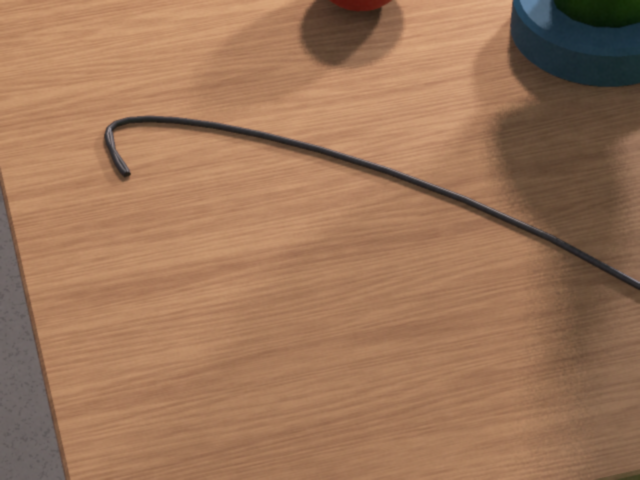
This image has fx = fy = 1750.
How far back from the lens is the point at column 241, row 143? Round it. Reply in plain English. The depth is 1.2 m.
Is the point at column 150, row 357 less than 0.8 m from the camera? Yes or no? no
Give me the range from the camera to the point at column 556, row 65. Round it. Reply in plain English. Maybe 1.3 m.
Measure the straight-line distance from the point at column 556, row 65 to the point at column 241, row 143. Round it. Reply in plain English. That's roughly 0.2 m.
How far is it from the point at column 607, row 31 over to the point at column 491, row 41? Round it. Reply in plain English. Around 0.1 m.
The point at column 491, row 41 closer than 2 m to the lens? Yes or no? yes
